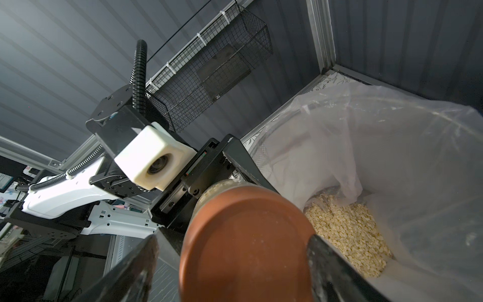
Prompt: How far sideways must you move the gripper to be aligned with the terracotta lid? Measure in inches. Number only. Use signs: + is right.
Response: 0.3

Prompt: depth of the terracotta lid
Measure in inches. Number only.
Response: 3.5

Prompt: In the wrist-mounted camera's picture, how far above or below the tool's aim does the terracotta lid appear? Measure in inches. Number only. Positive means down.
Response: -0.5

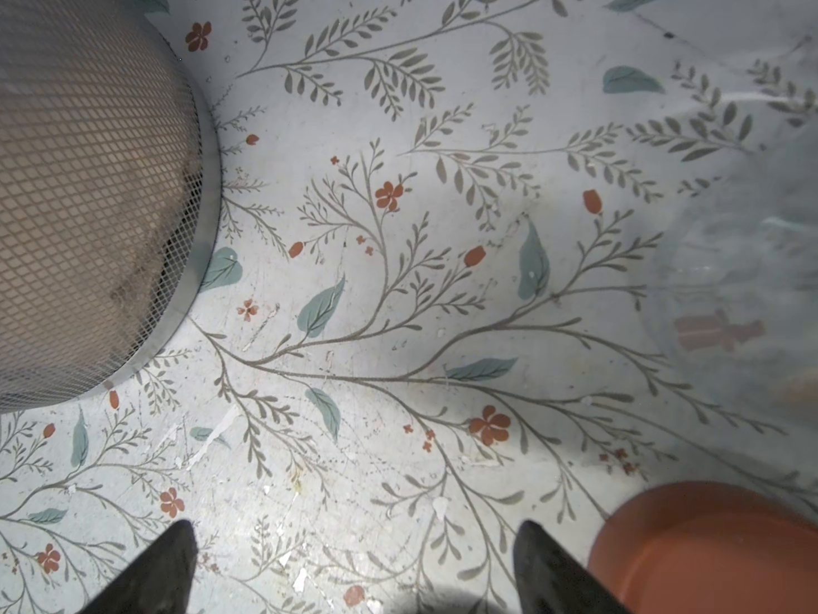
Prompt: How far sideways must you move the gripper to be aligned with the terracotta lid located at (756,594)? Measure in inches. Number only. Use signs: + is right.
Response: 5.0

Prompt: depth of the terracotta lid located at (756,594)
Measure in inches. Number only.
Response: 4.7

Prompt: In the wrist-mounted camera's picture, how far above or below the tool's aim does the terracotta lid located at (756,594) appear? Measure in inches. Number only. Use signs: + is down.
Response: 1.4

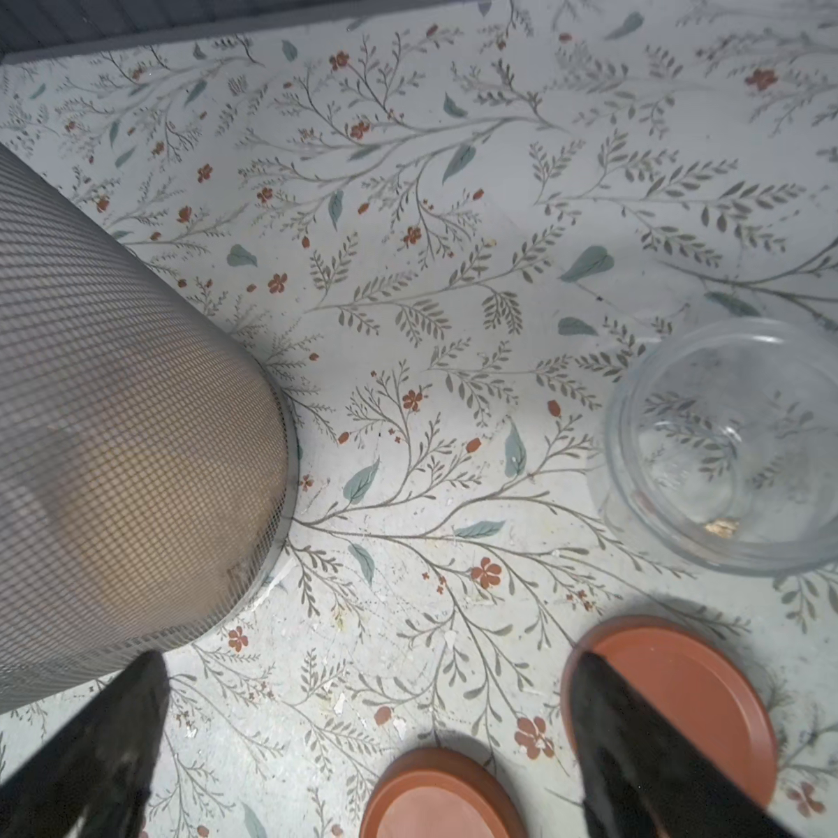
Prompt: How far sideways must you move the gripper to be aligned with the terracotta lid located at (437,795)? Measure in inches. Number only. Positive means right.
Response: 1.2

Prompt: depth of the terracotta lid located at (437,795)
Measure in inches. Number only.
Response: 9.1

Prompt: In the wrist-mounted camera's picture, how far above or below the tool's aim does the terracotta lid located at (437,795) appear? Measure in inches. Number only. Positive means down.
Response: 6.8

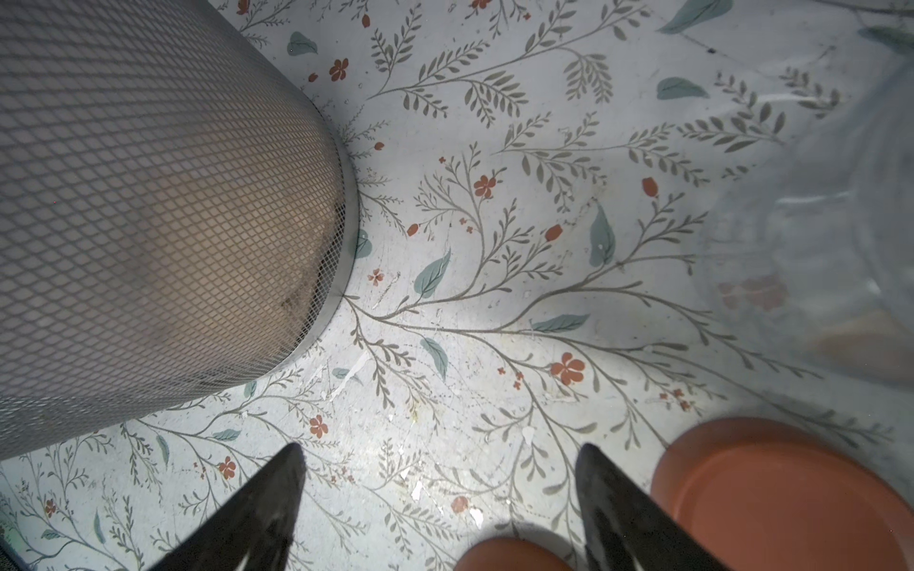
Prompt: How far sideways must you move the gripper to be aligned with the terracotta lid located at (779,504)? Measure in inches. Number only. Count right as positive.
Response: 5.1

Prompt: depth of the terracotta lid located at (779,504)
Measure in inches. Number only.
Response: 4.9

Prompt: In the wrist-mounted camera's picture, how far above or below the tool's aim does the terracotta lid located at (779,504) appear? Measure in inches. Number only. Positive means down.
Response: 1.6

